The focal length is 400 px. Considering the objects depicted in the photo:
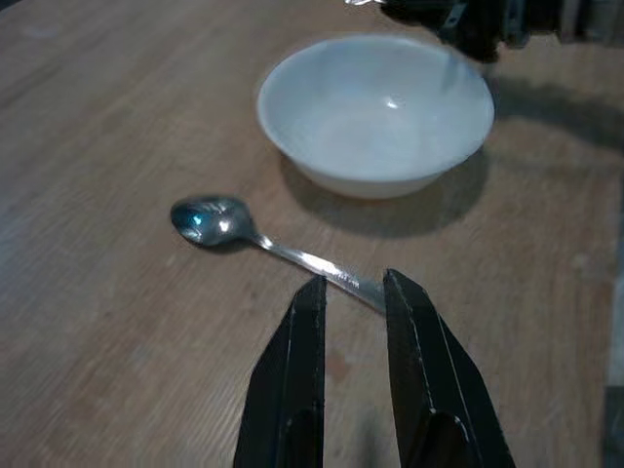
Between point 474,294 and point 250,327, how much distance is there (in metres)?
0.131

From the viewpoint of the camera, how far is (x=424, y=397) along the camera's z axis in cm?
6.7

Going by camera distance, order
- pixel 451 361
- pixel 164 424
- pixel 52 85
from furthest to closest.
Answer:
pixel 52 85
pixel 164 424
pixel 451 361

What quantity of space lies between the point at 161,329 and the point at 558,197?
27.3 cm

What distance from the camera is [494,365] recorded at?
0.207 meters

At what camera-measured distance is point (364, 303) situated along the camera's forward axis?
0.227 m

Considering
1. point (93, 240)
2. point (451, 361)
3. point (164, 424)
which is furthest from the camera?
point (93, 240)

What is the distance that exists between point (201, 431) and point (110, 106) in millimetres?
285

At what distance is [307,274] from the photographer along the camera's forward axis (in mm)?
240

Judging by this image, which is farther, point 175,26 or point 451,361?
point 175,26

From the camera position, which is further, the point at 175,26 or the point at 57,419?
the point at 175,26

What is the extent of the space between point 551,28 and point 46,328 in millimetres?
368

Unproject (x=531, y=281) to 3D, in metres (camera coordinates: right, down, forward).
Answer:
(0.131, 0.030, 0.237)

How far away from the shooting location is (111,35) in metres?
0.416

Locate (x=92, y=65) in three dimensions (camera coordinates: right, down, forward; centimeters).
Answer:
(-21.6, -16.2, 38.4)

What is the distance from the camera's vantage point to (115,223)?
26.6 centimetres

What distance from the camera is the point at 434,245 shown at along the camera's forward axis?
9.91 inches

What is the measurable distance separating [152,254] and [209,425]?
111mm

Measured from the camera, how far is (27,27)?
1.392ft

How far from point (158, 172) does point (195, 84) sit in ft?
0.371

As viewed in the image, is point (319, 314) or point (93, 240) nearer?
point (319, 314)

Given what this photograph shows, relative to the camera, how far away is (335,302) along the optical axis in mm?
230

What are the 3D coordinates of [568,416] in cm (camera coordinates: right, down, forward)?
(12.6, 9.1, 19.4)
